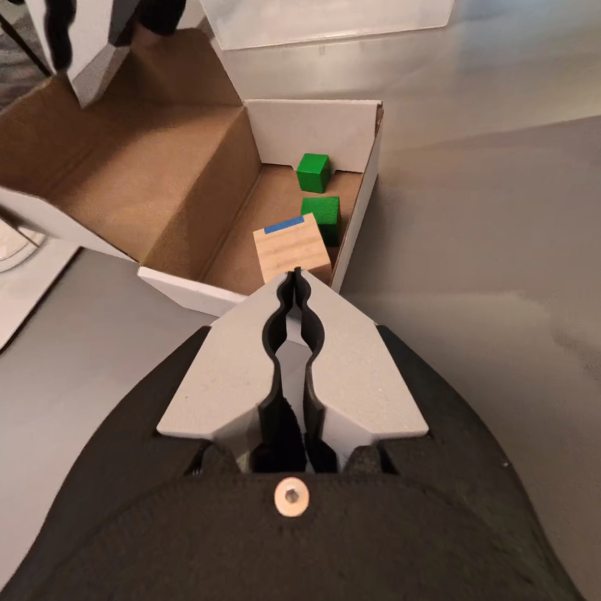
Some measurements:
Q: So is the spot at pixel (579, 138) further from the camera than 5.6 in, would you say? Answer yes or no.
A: yes
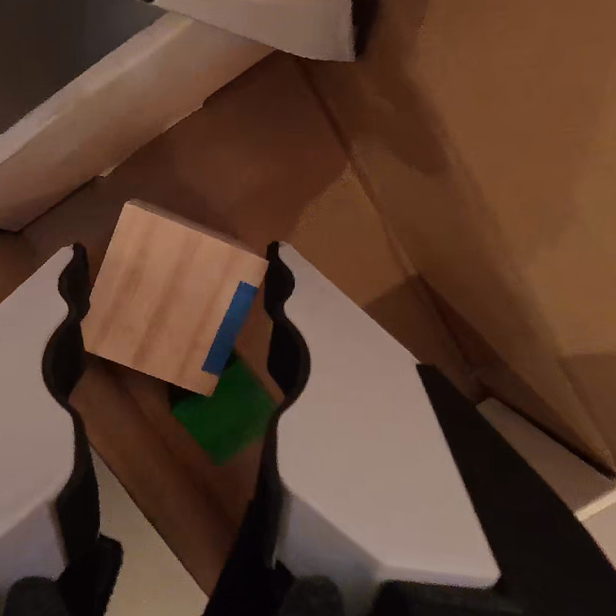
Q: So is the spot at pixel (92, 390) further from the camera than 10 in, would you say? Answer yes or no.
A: no
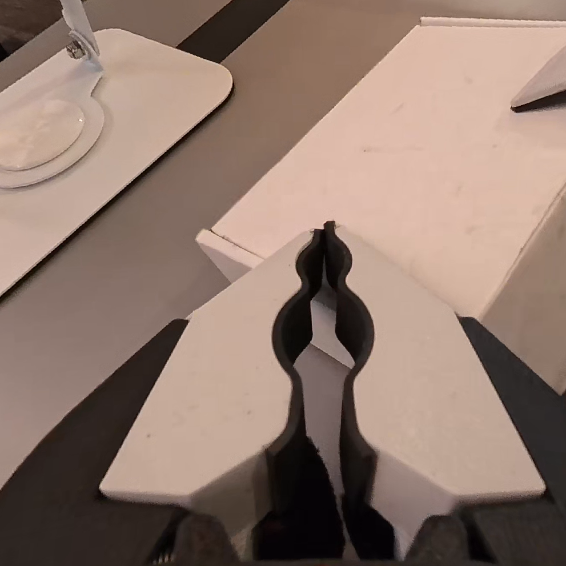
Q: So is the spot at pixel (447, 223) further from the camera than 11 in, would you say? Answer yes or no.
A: no
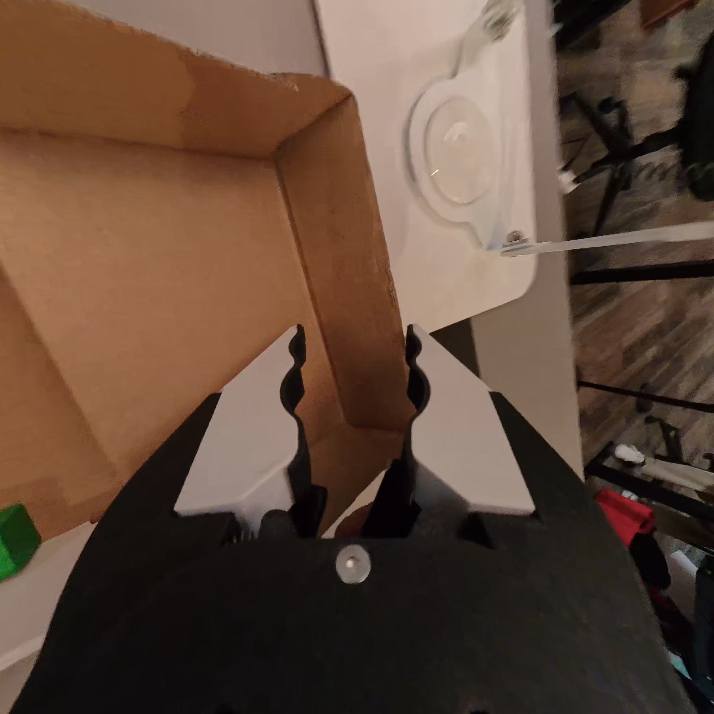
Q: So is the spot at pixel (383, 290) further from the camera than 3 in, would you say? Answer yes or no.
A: yes
